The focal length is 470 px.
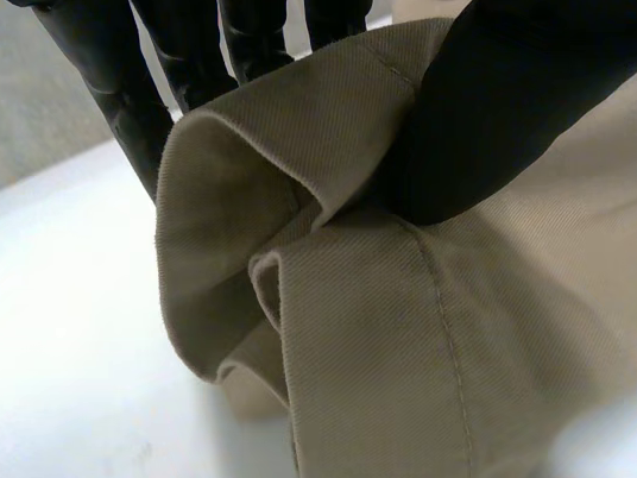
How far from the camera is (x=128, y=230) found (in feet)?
1.260

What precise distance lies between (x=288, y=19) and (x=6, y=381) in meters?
0.562

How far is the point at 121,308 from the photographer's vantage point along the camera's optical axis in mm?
281

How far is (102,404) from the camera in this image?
8.51 inches

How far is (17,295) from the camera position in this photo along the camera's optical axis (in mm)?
347

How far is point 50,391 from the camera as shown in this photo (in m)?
0.238

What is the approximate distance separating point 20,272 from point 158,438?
26.7 cm

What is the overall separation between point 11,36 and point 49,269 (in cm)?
37.6

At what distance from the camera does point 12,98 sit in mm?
598

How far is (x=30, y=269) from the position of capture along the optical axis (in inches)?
15.04

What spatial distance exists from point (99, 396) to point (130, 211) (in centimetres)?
22.8

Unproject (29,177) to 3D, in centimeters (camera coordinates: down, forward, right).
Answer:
(-8.5, 64.1, -40.0)

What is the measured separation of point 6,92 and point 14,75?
0.081ft

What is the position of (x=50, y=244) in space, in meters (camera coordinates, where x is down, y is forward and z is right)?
(0.005, 0.415, -0.239)

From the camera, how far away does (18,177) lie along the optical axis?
0.642 m

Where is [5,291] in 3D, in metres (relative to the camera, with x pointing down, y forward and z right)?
(0.041, 0.358, -0.242)

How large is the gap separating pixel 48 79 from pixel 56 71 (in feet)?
0.047

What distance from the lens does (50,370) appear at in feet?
0.827
